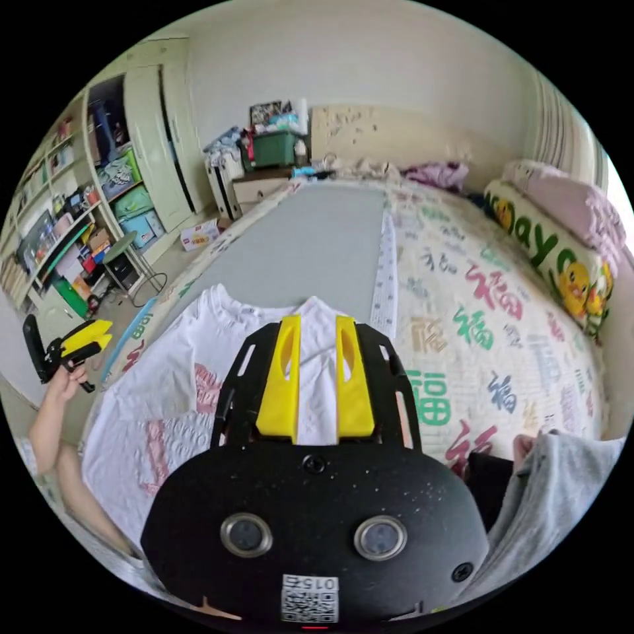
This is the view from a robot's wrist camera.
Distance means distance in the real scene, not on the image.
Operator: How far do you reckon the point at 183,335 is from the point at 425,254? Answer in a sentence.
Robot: A straight line from the point at 183,335 to the point at 425,254 would be 64.9 centimeters long.
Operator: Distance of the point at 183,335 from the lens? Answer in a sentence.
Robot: The picture puts the point at 183,335 at a depth of 32.2 centimeters.
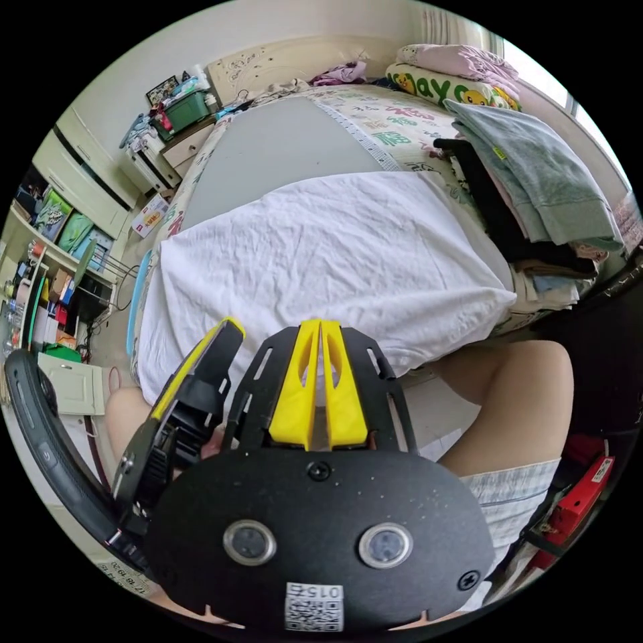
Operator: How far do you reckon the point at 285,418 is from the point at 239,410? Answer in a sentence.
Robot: A straight line from the point at 285,418 to the point at 239,410 would be 1.9 centimeters long.
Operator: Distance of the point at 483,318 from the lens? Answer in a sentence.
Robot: The picture puts the point at 483,318 at a depth of 21.6 centimeters.
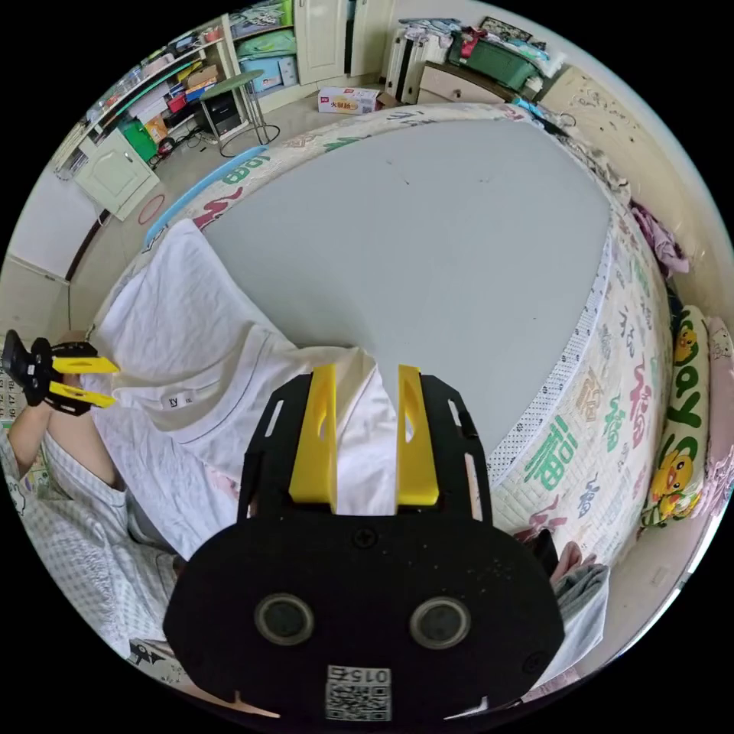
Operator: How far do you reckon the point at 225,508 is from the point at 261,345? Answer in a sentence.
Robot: A straight line from the point at 225,508 to the point at 261,345 would be 19.0 centimeters long.
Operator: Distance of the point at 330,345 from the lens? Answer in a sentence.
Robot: The picture puts the point at 330,345 at a depth of 20.0 centimeters.
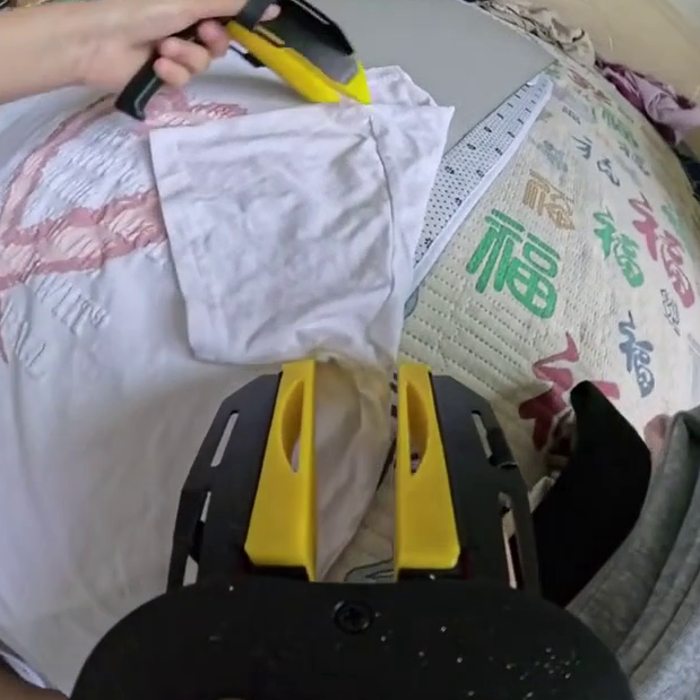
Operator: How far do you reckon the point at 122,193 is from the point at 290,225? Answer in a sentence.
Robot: A straight line from the point at 122,193 to the point at 290,225 would be 13.2 centimeters long.
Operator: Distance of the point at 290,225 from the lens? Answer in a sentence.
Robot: The picture puts the point at 290,225 at a depth of 19.4 centimeters.
